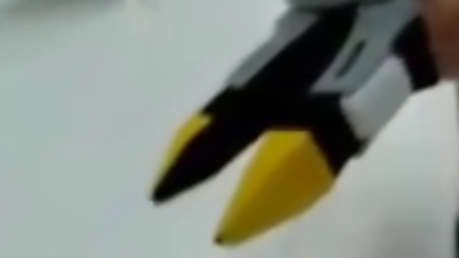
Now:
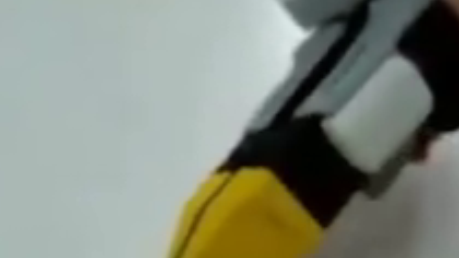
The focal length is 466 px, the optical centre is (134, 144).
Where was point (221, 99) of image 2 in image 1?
hidden
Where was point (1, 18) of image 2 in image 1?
[49, 92]
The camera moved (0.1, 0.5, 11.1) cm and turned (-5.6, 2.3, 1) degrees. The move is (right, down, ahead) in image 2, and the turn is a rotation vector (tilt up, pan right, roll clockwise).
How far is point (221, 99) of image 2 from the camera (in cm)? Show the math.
Same point in image 1: hidden, so can't triangulate
Depth: about 25.5 cm
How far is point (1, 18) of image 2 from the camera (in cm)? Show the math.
Same point in image 1: (49, 92)
Lens distortion: too large to triangulate
Depth: about 38.6 cm
